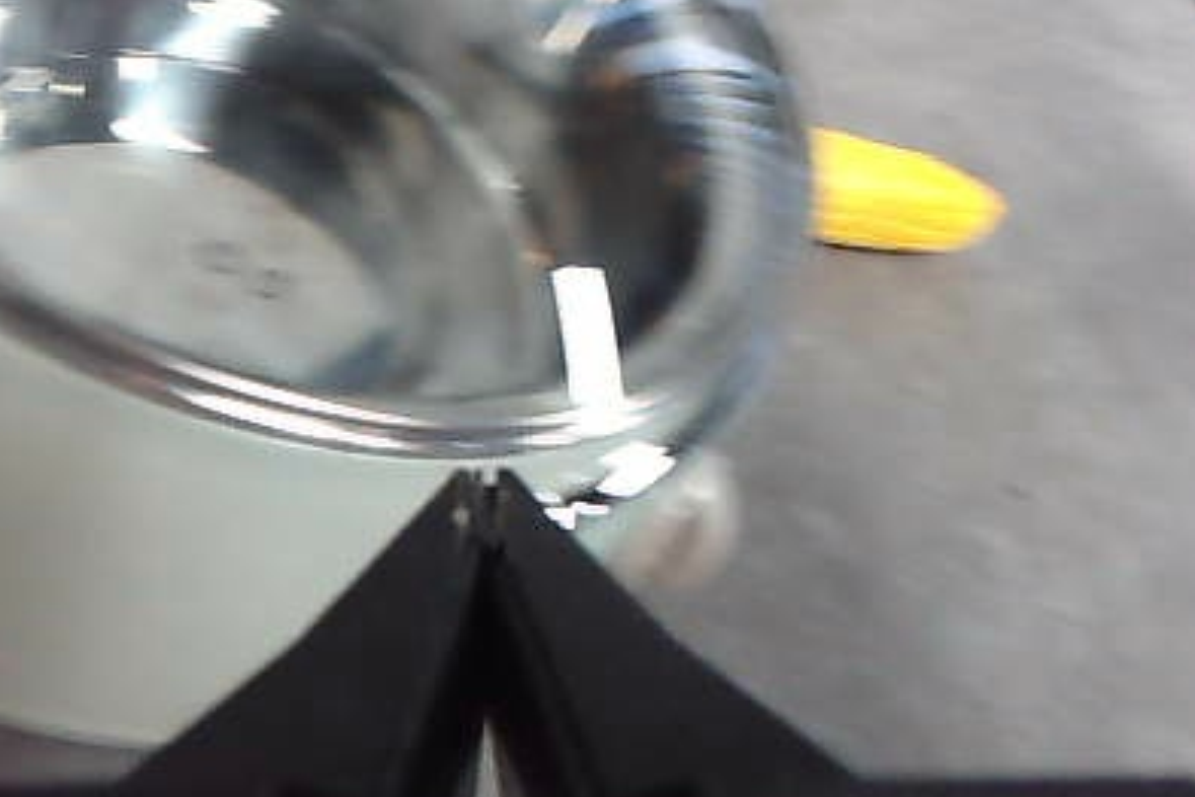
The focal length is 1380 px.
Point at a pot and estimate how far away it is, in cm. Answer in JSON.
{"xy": [4, 546], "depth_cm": 23.3}
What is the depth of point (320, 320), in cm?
38.3
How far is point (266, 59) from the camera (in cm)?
39.1
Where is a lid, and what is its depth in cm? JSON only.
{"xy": [214, 25], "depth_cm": 38.2}
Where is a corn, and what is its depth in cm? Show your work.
Position in the image: (895, 193)
Edges: (901, 250), (911, 151)
Span in pixels = √((911 - 901)² + (250 - 151)²) = 100 px
True span ≈ 4.0 cm
Distance = focal length · true span / span in pixels = 1380 · 4.0 / 100 = 55.2 cm
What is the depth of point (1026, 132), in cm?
68.3
